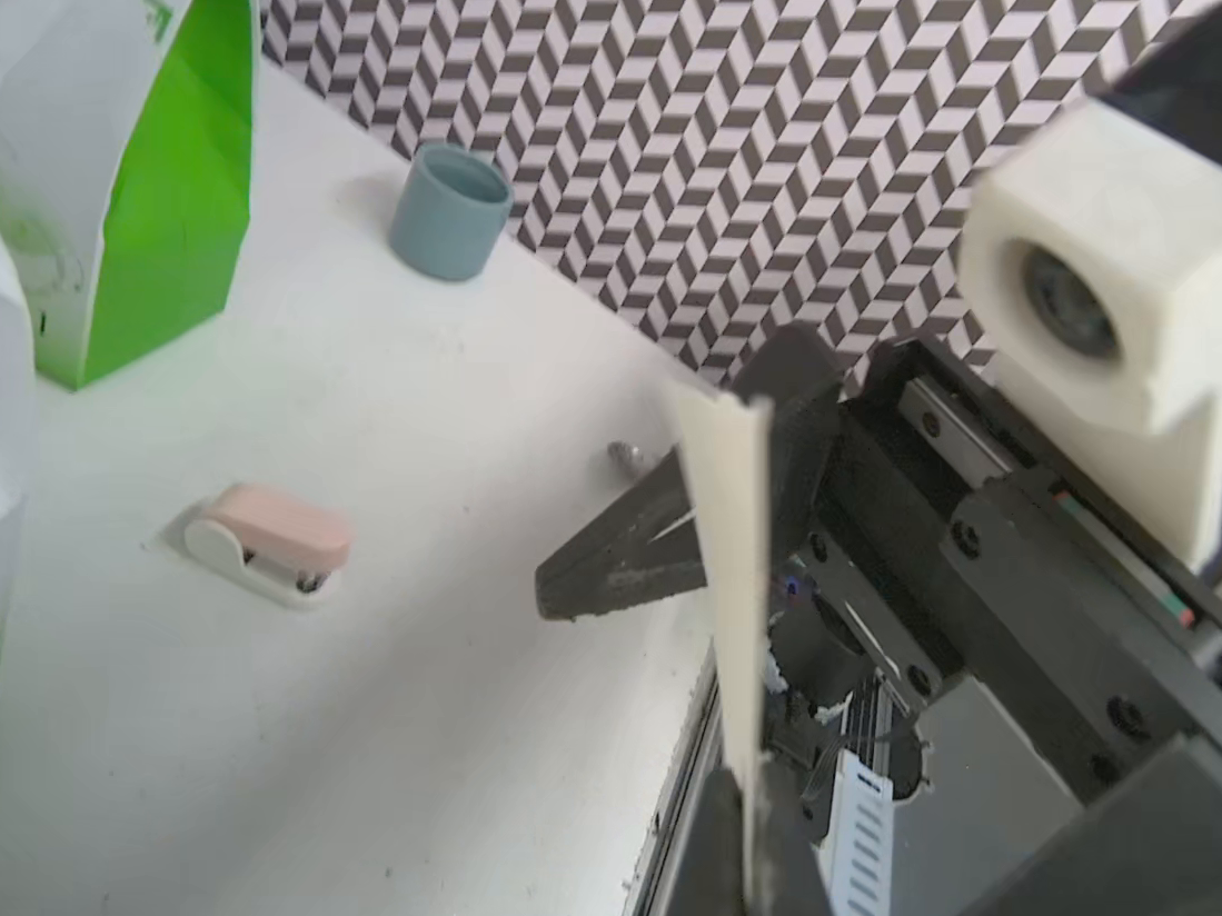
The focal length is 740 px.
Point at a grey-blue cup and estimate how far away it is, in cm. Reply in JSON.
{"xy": [454, 203], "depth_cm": 54.2}
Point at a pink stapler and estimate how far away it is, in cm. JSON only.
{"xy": [260, 537], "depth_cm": 34.3}
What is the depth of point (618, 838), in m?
0.36
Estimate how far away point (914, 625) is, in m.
0.18
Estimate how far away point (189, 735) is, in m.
0.30
